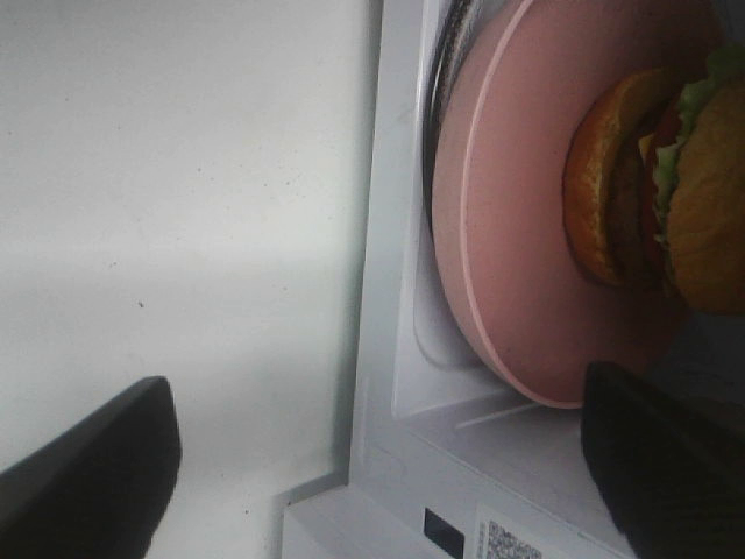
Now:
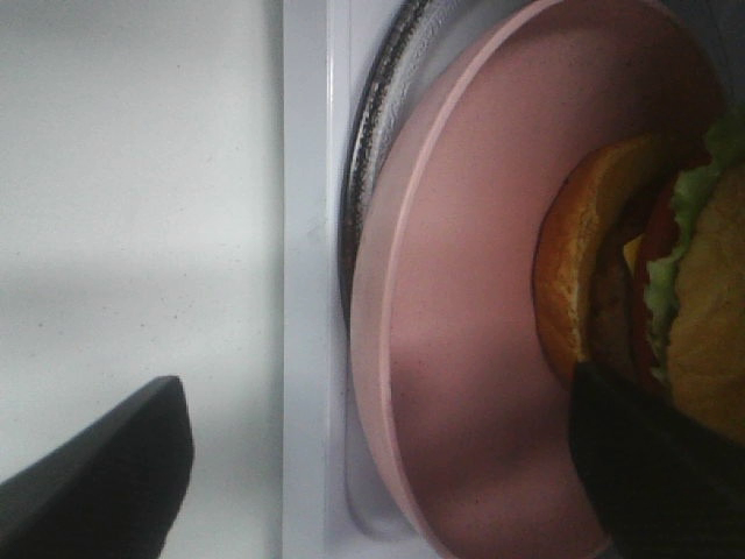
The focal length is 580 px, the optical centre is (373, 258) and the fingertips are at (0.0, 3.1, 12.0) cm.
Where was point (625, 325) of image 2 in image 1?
[636, 205]
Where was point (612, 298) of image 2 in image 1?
[627, 184]
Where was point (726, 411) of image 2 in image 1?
[709, 261]
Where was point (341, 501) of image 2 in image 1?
[412, 330]
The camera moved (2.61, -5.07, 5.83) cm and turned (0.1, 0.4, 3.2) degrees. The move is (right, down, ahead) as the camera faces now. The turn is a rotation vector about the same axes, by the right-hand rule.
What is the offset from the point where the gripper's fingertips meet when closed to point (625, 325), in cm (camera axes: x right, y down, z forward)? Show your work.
Same point in image 1: (636, 205)
Lens distortion: small
With the camera's turn undone = (636, 205) rotated by (-0.1, -0.4, -3.2) degrees = (628, 192)
Disparity in y = 192 - 325 = -133 px
Pixels from centre = 192 - 258 = -66 px
Depth = (focal length * move down - pixels from centre * move ahead) / disparity = (580 * (-5.07) - (-66) * 5.83) / (-133) = (-2940.6 - (-384.78)) / (-133) = -2555.82 / (-133) = 19.2 cm
Right of the camera = (x - centre x) * depth / focal length = (625 - 373) * 19.2 / 580 = 8.3 cm
Down from the camera = (y - centre y) * depth / focal length = (325 - 258) * 19.2 / 580 = 2.2 cm
Offset = (right, down, depth) - fingertips = (8.3, 2.2, 19.2) - (0.0, 3.1, 12.0) = (8.3, -0.9, 7.2) cm
Would the fingertips close on that exact spot? no
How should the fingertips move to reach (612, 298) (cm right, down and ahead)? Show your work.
Same point in image 1: (627, 184)
Lens distortion: small
With the camera's turn undone = (627, 184) rotated by (-0.1, -0.4, -3.2) degrees = (618, 171)
Disparity in y = 171 - 298 = -127 px
Pixels from centre = 171 - 258 = -87 px
Depth = (focal length * move down - pixels from centre * move ahead) / disparity = (580 * (-5.07) - (-87) * 5.83) / (-127) = (-2940.6 - (-507.21)) / (-127) = -2433.39 / (-127) = 19.2 cm
Right of the camera = (x - centre x) * depth / focal length = (612 - 373) * 19.2 / 580 = 7.9 cm
Down from the camera = (y - centre y) * depth / focal length = (298 - 258) * 19.2 / 580 = 1.3 cm
Offset = (right, down, depth) - fingertips = (7.9, 1.3, 19.2) - (0.0, 3.1, 12.0) = (7.9, -1.8, 7.2) cm
Would the fingertips close on that exact spot? no
